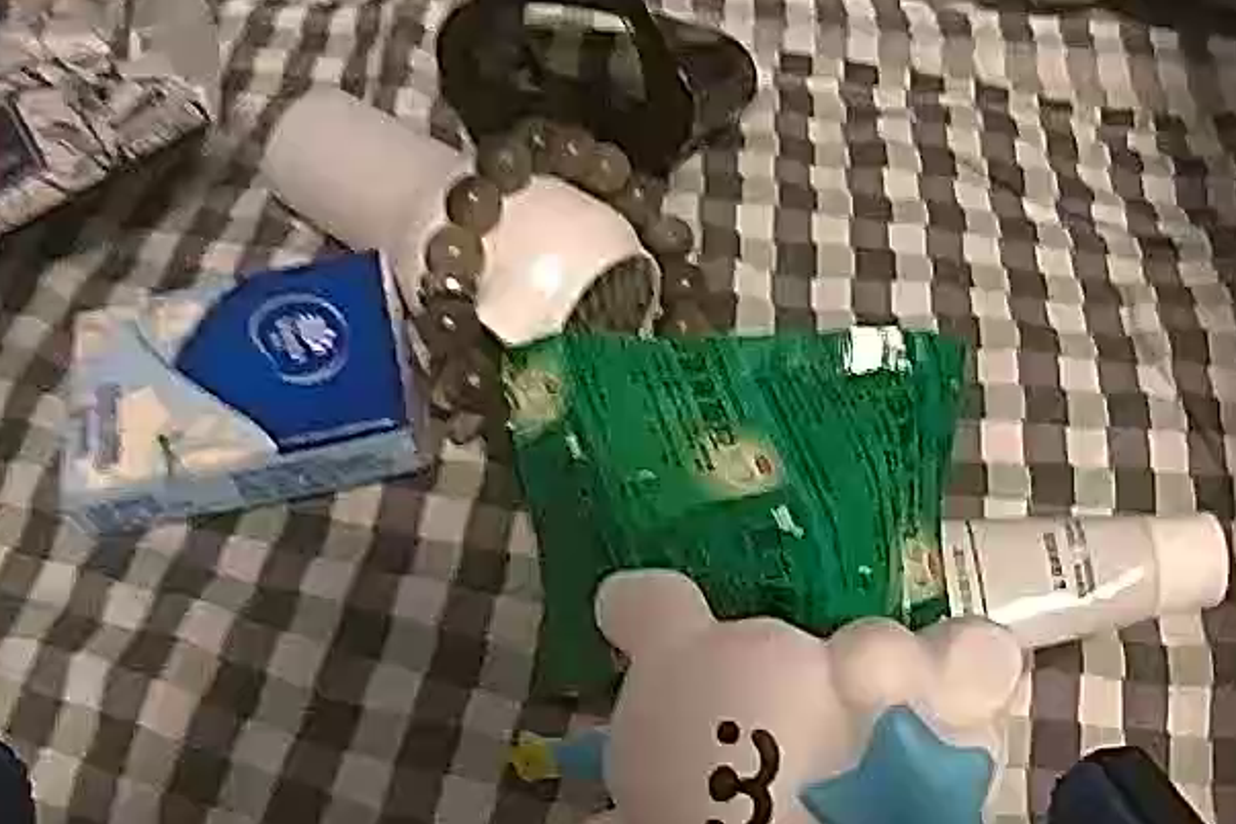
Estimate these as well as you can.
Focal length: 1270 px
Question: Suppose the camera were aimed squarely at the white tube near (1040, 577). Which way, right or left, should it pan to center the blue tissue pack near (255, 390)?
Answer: Left

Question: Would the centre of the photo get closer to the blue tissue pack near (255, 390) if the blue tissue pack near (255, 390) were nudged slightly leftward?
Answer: No

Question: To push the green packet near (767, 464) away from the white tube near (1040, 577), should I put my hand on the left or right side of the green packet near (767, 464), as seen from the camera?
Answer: Right

